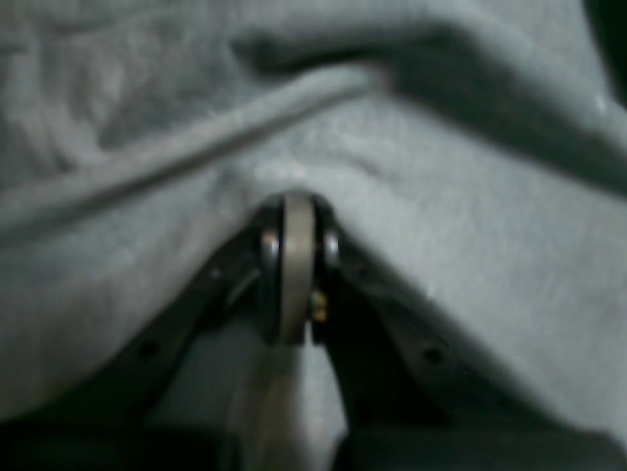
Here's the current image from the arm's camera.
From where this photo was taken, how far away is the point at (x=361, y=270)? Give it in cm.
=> ~8.9 cm
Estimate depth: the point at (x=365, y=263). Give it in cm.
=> ~9.1 cm
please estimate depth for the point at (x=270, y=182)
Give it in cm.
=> ~12.4 cm
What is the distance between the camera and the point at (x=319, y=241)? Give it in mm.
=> ~98 mm
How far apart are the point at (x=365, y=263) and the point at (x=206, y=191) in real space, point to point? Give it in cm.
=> ~6.7 cm
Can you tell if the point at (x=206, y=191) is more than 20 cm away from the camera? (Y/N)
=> N
